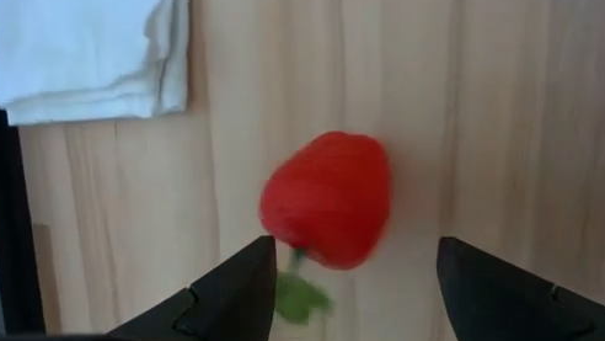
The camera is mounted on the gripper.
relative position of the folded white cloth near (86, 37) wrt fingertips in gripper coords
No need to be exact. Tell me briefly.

Looks like 11 cm left, 6 cm up and 9 cm forward.

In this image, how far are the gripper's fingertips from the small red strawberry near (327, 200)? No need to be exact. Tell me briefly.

Roughly 2 cm.

